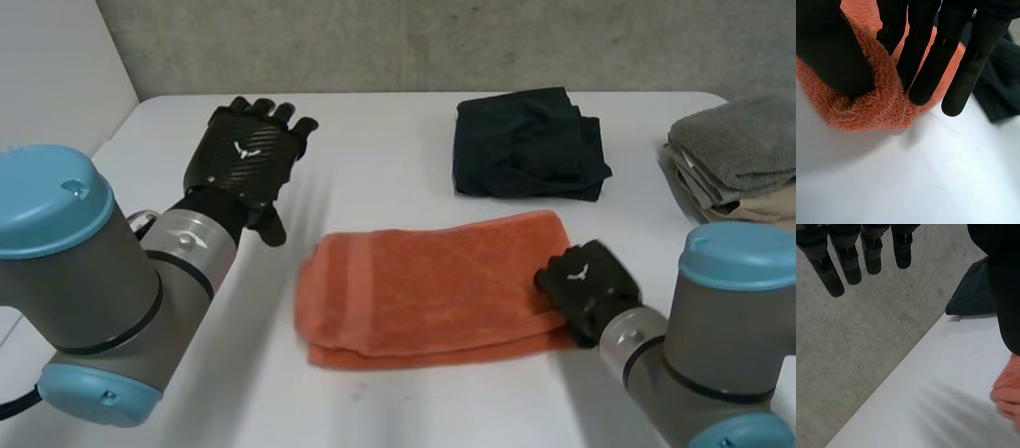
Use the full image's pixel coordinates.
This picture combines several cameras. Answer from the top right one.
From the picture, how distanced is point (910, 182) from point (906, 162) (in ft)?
0.05

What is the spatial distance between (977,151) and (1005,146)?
10.1 centimetres

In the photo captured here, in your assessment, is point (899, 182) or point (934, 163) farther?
point (934, 163)

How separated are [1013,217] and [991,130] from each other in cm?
12.2

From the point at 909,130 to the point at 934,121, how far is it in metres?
0.04

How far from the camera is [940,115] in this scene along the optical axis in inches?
8.39

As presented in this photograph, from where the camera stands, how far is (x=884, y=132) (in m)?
0.15

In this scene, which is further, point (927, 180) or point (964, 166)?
point (964, 166)

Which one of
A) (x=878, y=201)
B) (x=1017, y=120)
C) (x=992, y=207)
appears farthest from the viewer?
(x=1017, y=120)

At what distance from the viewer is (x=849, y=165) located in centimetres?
12.1

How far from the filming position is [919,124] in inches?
7.08

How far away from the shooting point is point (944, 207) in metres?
0.15

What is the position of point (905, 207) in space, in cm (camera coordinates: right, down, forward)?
(-0.2, 6.6, 12.8)

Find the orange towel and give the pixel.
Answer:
[874, 103]

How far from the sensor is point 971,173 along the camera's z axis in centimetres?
19.9

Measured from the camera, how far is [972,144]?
232 mm

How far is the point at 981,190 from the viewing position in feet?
0.64

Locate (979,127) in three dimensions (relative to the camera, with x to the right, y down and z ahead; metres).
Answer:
(0.103, 0.022, 0.271)
